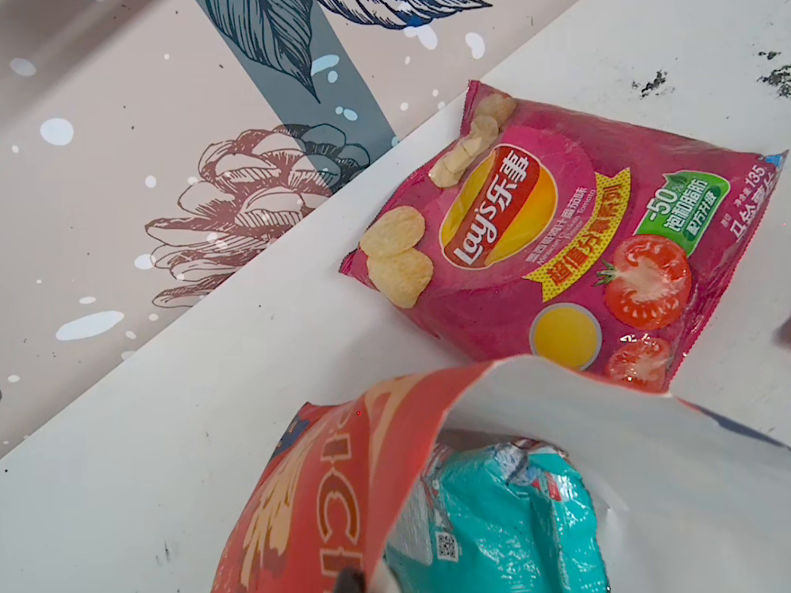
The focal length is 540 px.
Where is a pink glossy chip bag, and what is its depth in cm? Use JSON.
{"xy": [592, 224], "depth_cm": 33.7}
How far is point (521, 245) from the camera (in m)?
0.363
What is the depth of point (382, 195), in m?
0.528
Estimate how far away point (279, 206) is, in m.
0.563
